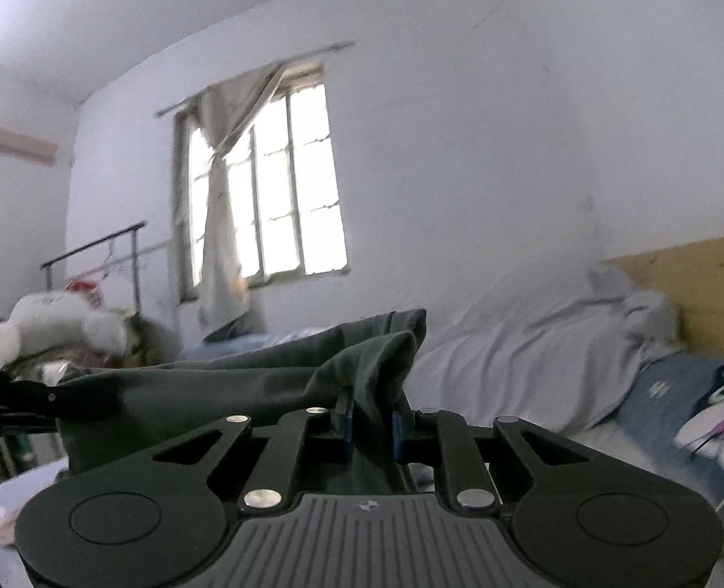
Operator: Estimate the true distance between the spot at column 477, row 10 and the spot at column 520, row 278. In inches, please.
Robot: About 58.1 in, straight-line.
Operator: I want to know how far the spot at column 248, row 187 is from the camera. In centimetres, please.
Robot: About 173.0 cm from the camera.
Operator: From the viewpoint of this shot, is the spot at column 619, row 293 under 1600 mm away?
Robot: yes
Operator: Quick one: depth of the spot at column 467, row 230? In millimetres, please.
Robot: Looks like 1452 mm.
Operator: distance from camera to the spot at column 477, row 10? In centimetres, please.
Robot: It's about 143.6 cm away.
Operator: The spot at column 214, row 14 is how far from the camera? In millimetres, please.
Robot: Depth: 1640 mm.
